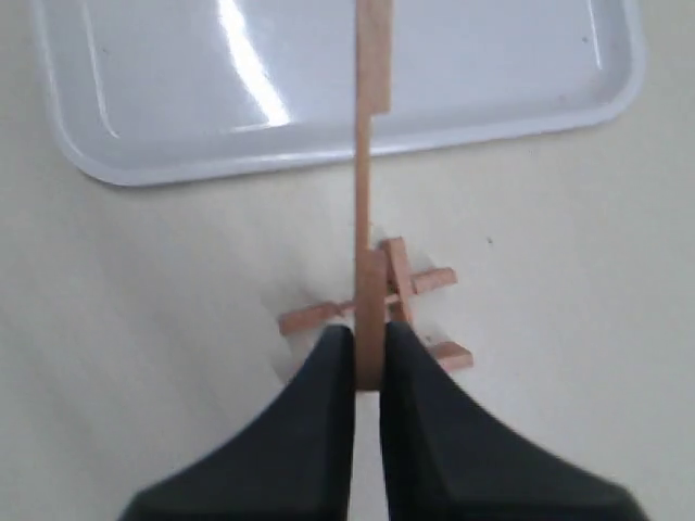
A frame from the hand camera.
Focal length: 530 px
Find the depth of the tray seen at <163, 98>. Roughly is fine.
0.23 m
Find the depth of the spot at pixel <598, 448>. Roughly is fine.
0.24 m
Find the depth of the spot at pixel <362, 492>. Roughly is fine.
0.23 m
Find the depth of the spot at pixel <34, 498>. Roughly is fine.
0.21 m
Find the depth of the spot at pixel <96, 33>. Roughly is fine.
0.23 m
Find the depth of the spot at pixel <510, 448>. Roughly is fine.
0.07 m
